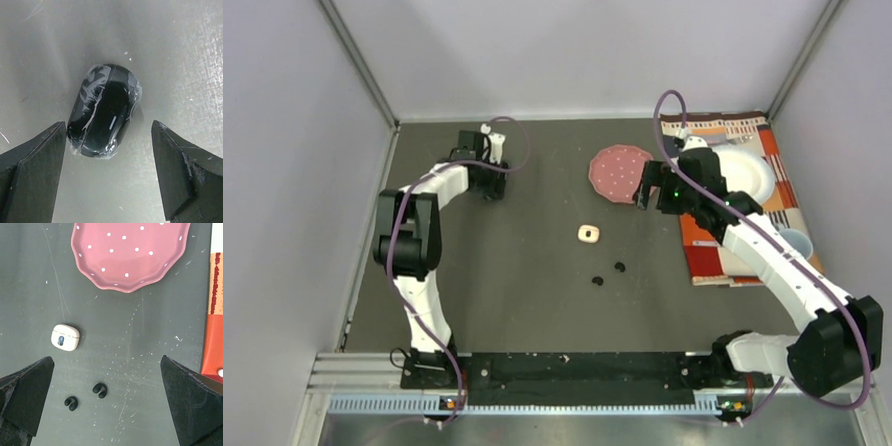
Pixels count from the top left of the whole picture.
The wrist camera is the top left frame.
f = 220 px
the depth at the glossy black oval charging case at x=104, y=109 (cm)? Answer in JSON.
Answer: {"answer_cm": 14.4}
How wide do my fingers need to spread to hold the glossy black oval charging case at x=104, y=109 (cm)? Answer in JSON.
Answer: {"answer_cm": 4.0}
